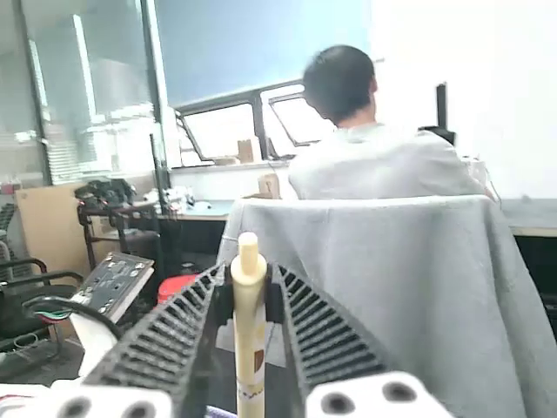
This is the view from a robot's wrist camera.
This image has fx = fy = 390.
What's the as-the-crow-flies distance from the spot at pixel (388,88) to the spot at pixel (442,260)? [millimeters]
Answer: 1733
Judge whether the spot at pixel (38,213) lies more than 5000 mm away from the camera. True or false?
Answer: false
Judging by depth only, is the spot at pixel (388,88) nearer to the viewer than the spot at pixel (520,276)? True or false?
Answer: false
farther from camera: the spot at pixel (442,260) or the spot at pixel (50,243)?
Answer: spot at pixel (50,243)
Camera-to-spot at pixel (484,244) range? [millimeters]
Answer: 656
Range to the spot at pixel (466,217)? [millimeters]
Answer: 654
